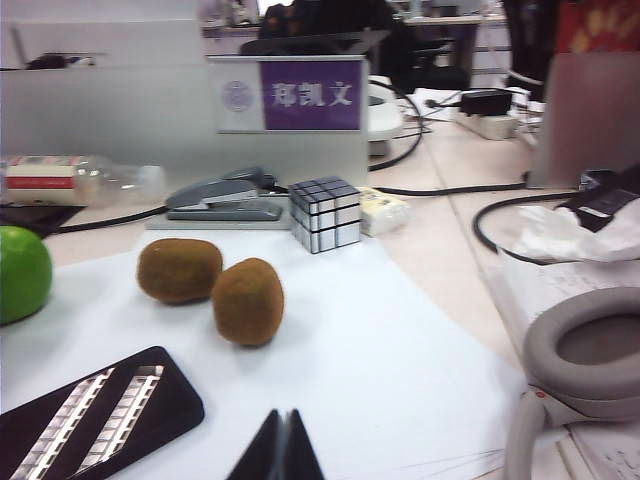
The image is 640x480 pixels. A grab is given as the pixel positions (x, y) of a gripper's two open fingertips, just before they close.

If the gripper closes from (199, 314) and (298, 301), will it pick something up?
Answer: Yes

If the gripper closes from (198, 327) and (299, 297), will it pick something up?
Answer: Yes

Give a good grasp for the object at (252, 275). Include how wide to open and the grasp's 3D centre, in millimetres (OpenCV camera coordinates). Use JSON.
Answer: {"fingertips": [[198, 316], [297, 299]], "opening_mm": 75, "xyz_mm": [-58, 52, 342]}

